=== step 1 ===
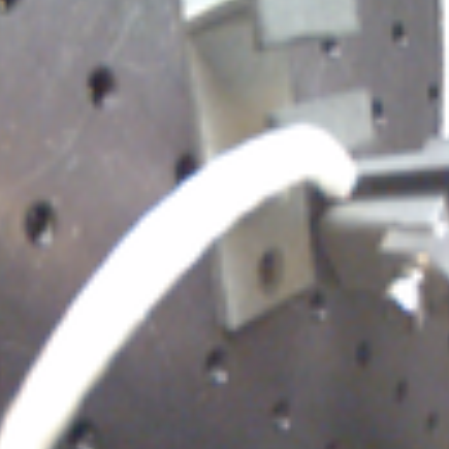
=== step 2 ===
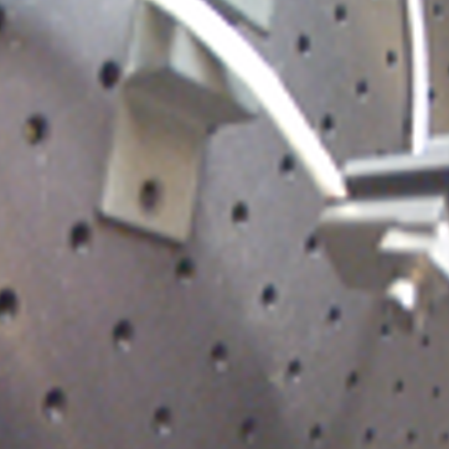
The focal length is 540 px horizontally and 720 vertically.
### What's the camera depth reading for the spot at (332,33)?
Roughly 0.201 metres from the viewpoint.

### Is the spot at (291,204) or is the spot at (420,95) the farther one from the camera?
Probably the spot at (420,95).

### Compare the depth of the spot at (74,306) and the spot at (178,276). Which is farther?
The spot at (178,276), I'd say.

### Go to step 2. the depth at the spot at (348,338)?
0.209 metres from the camera.

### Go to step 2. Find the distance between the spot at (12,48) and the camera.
It's 0.130 metres away.

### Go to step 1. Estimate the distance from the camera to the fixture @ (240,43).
Somewhere near 0.119 metres.

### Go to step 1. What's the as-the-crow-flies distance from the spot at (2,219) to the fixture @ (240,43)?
I'd say 0.059 metres.

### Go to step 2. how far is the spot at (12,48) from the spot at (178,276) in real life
I get 0.074 metres.

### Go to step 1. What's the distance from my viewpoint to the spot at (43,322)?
The camera is 0.098 metres from the spot at (43,322).

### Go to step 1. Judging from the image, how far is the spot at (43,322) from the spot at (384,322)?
Approximately 0.102 metres.

